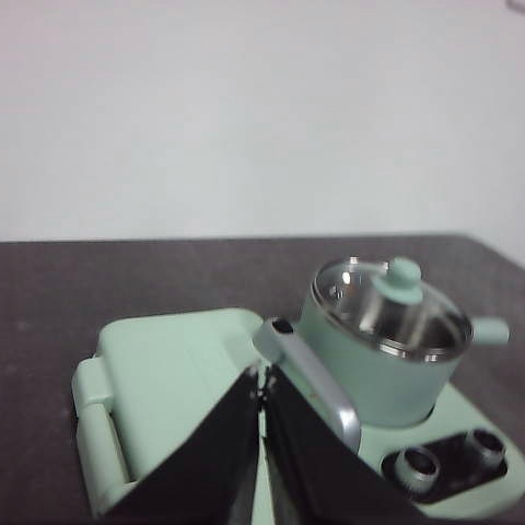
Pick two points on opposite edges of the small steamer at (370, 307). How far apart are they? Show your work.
Actual span ≈ 16.2 cm
Edge pixels: (328, 262), (444, 384)
Span in pixels = sqrt((444 - 328)^2 + (384 - 262)^2) = 168 px
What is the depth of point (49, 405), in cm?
46.4
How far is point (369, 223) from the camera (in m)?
1.02
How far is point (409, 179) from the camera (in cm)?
100.4
